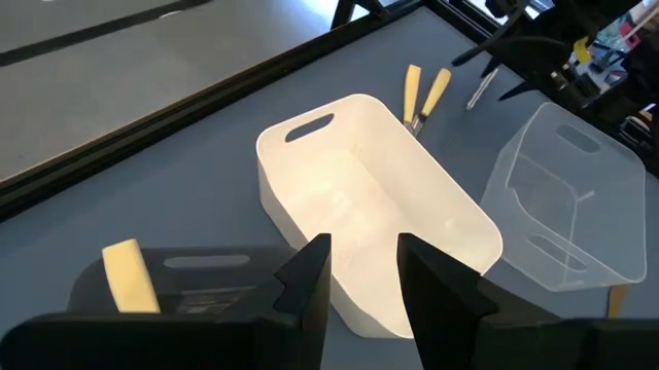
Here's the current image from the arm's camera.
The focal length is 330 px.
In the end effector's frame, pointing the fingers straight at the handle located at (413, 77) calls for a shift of 10.3 cm to the right and 4.3 cm up.
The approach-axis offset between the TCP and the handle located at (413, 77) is 40.3 cm.
